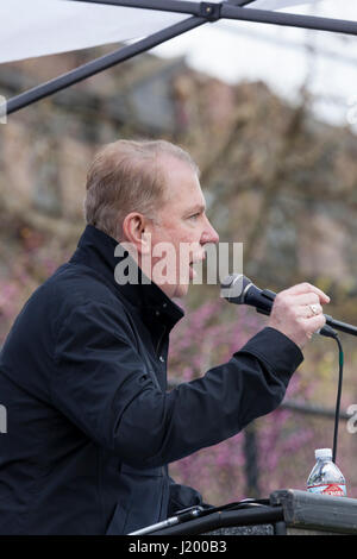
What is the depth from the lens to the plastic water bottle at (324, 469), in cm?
498.8
